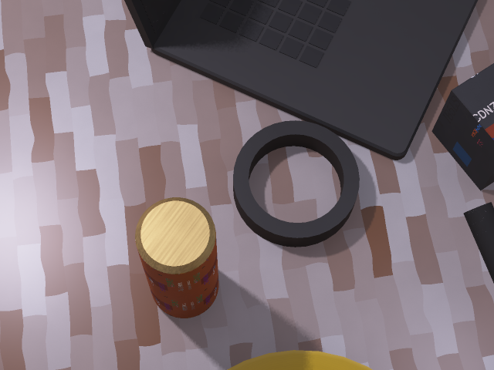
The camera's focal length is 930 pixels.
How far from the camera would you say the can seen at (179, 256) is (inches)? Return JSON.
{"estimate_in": 23.7}
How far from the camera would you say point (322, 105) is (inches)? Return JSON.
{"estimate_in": 30.6}
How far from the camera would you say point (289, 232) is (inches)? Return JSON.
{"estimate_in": 28.5}
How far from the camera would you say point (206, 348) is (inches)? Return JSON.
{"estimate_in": 28.2}
